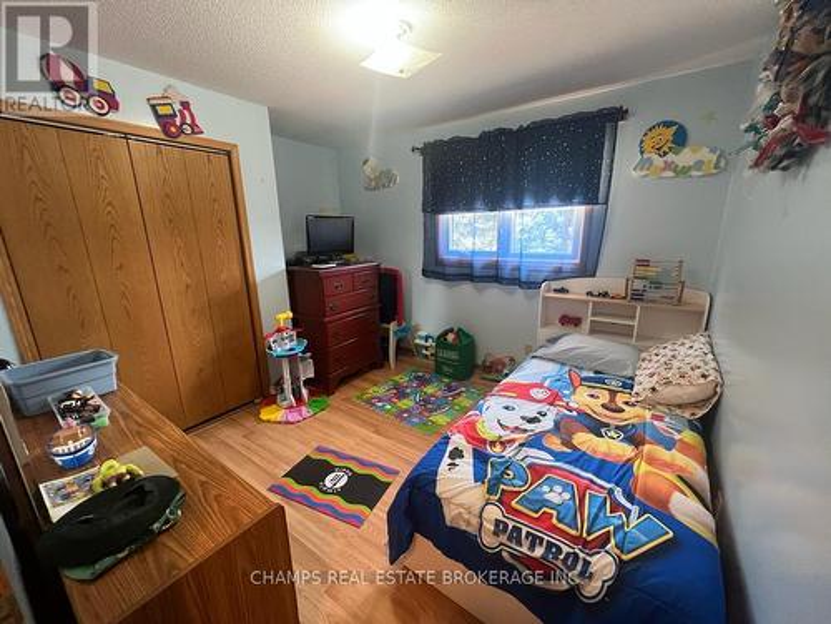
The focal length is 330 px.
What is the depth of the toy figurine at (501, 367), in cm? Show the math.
Endpoints: (480, 366), (516, 366)
True size ≈ 33.1 cm
Size in the image = 516 - 480 = 36 px
Depth = focal length · true size / size in the image = 330 · 33.1 / 36 = 303.4 cm
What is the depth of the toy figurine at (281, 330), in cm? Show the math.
Endpoints: (282, 311), (282, 352)
True size ≈ 31.4 cm
Size in the image = 352 - 311 = 41 px
Depth = focal length · true size / size in the image = 330 · 31.4 / 41 = 252.7 cm
